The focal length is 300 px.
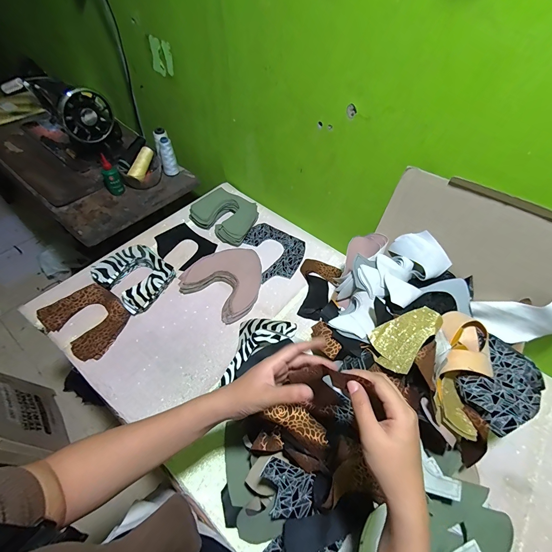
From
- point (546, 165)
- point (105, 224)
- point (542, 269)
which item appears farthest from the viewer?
point (105, 224)

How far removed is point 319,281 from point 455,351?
0.33m

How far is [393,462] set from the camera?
0.874ft

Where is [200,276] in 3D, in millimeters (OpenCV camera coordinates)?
(-177, 2, 687)

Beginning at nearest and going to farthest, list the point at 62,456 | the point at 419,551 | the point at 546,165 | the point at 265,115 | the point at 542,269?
1. the point at 419,551
2. the point at 62,456
3. the point at 546,165
4. the point at 542,269
5. the point at 265,115

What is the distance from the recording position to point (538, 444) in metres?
0.53

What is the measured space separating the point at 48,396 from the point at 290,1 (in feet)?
4.79

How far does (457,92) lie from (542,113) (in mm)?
109

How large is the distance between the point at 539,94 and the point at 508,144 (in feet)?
0.21

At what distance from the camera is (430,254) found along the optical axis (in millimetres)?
562

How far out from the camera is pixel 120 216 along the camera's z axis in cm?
81.7

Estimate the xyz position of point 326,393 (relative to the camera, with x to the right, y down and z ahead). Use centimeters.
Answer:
(6.9, 16.2, 40.7)

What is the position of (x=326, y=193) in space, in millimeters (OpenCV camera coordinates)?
(121, -195, 700)

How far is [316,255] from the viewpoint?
76.8 centimetres

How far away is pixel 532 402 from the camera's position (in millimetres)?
448

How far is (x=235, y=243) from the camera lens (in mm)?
761

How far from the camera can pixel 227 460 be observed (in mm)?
490

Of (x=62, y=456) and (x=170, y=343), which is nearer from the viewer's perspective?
(x=62, y=456)

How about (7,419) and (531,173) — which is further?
(7,419)

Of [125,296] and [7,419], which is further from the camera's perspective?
[7,419]

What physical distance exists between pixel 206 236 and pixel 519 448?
789 millimetres

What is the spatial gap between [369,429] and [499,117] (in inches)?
17.70

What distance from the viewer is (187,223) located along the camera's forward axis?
2.622ft
